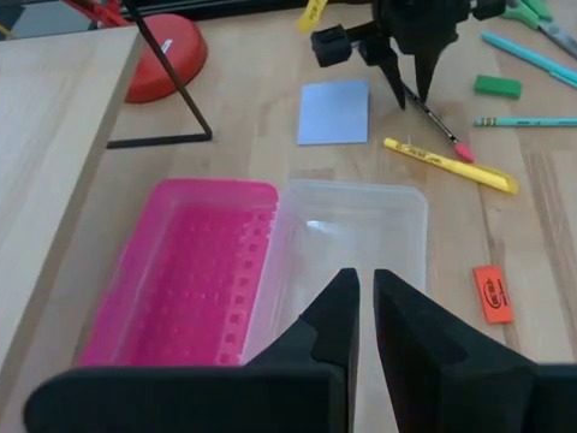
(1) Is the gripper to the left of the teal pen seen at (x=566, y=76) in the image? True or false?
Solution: True.
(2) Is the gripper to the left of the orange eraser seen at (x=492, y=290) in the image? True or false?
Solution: True.
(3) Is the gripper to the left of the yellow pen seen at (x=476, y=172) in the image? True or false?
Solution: True.
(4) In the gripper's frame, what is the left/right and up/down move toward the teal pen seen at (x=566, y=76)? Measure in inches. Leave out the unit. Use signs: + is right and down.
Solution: 9.3, -2.3
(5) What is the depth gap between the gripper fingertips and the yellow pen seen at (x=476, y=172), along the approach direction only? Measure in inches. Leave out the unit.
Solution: 10.2
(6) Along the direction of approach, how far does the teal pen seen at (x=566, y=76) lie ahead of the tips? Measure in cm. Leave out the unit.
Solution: 33.8
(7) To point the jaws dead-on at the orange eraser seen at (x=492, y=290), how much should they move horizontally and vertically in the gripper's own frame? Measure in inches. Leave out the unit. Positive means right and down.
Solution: 4.6, 4.1
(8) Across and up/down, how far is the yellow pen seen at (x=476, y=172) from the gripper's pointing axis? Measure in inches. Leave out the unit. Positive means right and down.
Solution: 4.9, 1.0
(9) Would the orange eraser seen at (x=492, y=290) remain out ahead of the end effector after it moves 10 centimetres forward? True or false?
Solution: True.
